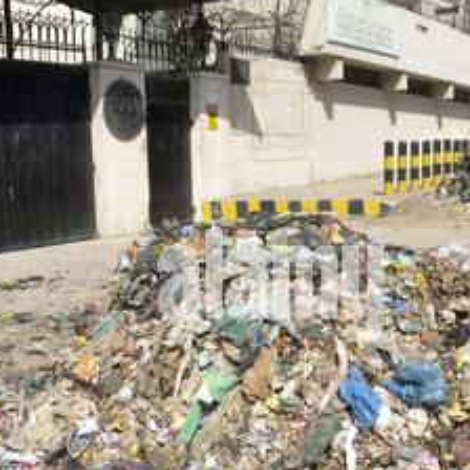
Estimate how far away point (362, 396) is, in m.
4.180
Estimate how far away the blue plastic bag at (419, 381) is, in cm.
435.9
